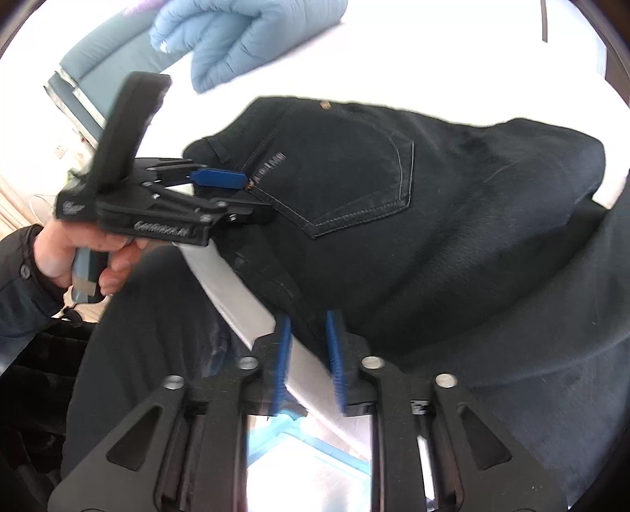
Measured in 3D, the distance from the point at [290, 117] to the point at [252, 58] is 20 in.
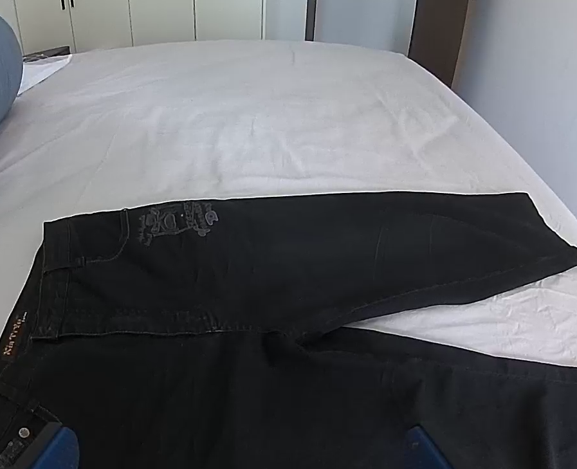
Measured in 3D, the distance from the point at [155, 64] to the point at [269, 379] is 45 in.
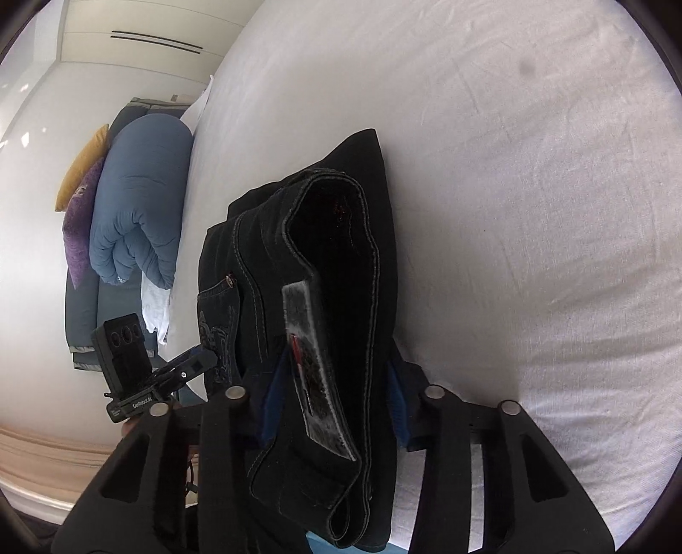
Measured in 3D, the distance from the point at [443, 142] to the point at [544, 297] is 3 in.
